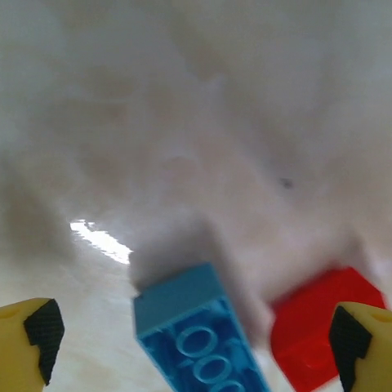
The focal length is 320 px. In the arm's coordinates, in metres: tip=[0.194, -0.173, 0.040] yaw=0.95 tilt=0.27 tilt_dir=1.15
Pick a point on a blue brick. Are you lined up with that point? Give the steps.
Blue brick: at (196, 347)
Where the gripper would land: (186, 292)
Gap right in the picture: about 0.003 m
Gap up in the picture: about -0.023 m
Picture right, in the arm's axes = (cos(yaw), sin(yaw)) = (cos(0.95), sin(0.95)) = (0.582, 0.813)
Picture up, in the arm's axes = (-sin(yaw), cos(yaw)) = (-0.813, 0.582)
Move = gap right * picture right + gap up * picture up = 0.003 * (0.582, 0.813) + (-0.023) * (-0.813, 0.582) = (0.020, -0.011) m
New position = tip + move = (0.194, -0.173) + (0.020, -0.011) = (0.214, -0.184) m
Distance to move = sqrt(0.020^2 + (-0.011)^2) = 0.023 m
Lined up (within 0.02 m)? 0.023 >= 0.02, so no
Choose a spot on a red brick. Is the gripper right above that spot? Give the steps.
Red brick: at (320, 314)
Where the gripper would land: (186, 292)
Gap right in the picture: about 0.053 m
Gap up in the picture: about -0.021 m
Picture right, in the arm's axes = (cos(yaw), sin(yaw)) = (cos(0.95), sin(0.95)) = (0.582, 0.813)
Picture up, in the arm's axes = (-sin(yaw), cos(yaw)) = (-0.813, 0.582)
Move = gap right * picture right + gap up * picture up = 0.053 * (0.582, 0.813) + (-0.021) * (-0.813, 0.582) = (0.048, 0.031) m
New position = tip + move = (0.194, -0.173) + (0.048, 0.031) = (0.242, -0.142) m
Distance to move = sqrt(0.048^2 + 0.031^2) = 0.057 m
Lined up (within 0.02 m)? 0.057 >= 0.02, so no
